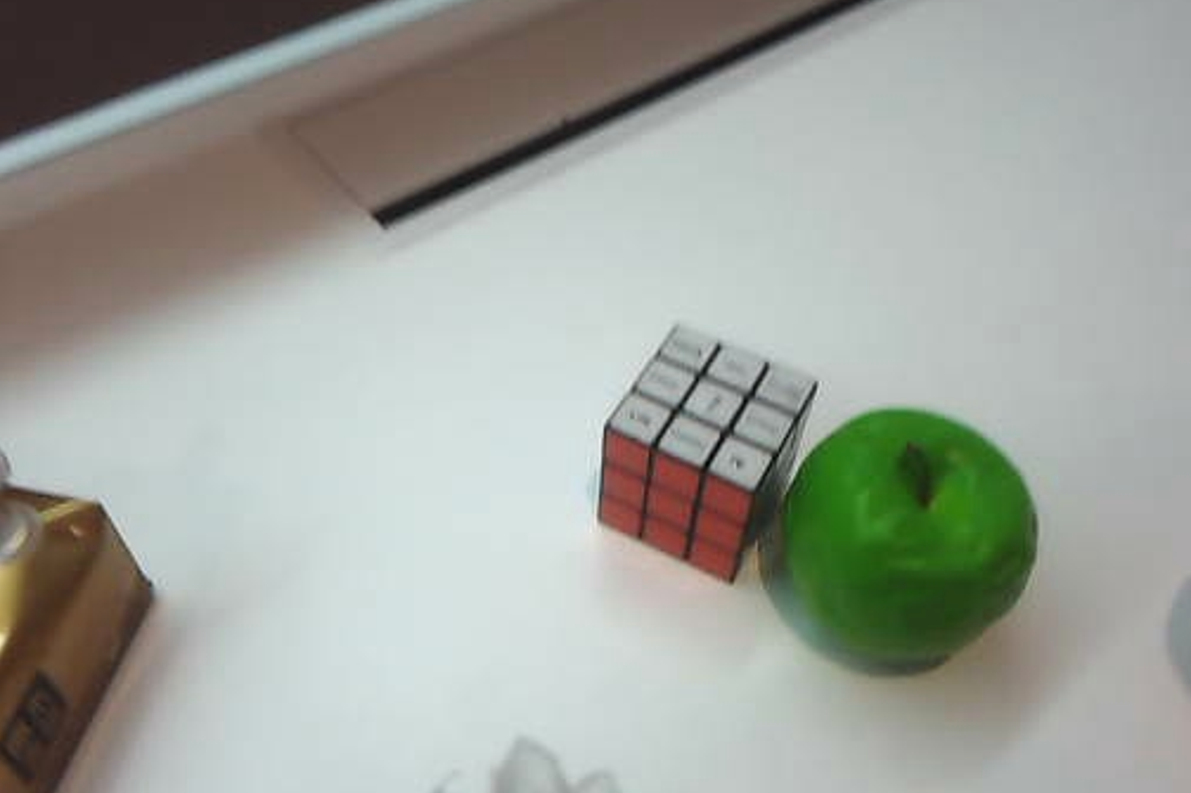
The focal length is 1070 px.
Q1. How much is the width of the apple located at (910, 526)? I need it in cm.
A1. 8.0 cm

Q2. How far off is the apple located at (910, 526) from whoever took this picture? I need it in cm.
A2. 33.0 cm

